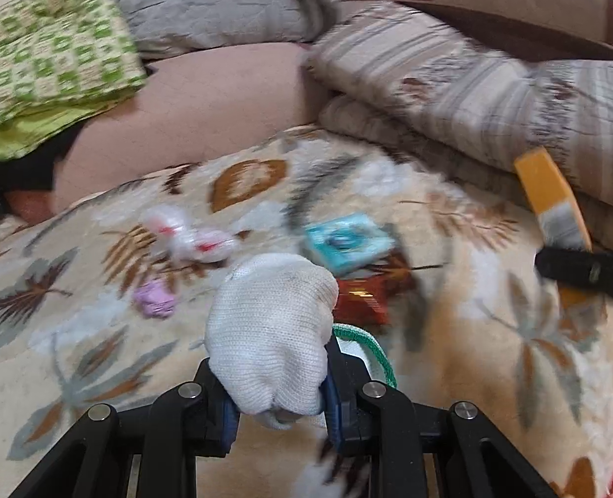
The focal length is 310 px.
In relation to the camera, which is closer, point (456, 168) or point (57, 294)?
point (57, 294)

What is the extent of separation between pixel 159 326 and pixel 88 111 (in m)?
0.40

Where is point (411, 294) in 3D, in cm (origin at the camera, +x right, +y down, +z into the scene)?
(9.2, 3.9, 25.6)

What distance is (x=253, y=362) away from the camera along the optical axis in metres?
0.08

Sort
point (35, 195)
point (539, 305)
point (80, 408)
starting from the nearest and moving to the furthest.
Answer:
point (80, 408)
point (539, 305)
point (35, 195)

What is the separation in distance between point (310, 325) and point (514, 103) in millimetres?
444

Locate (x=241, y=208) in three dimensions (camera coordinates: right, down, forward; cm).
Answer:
(-7.8, -4.9, 36.0)

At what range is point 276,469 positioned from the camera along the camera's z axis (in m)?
0.14

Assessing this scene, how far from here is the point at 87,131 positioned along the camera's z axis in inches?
15.07

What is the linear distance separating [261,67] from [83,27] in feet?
1.24

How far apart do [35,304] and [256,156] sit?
40.2cm

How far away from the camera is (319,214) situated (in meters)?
0.35

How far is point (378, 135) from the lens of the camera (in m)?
0.53

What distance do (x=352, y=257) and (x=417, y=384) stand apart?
0.13 m

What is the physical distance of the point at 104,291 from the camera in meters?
0.24

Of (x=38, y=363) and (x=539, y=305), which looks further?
(x=539, y=305)

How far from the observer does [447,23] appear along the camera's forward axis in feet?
1.68

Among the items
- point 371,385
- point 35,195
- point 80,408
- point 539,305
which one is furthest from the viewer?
point 35,195

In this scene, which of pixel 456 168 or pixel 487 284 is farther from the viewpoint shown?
pixel 456 168

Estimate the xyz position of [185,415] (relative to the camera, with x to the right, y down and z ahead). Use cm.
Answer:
(-3.1, 4.4, 6.6)

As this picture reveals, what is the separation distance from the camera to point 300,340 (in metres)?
0.08

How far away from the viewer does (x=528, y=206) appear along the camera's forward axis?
0.37 m
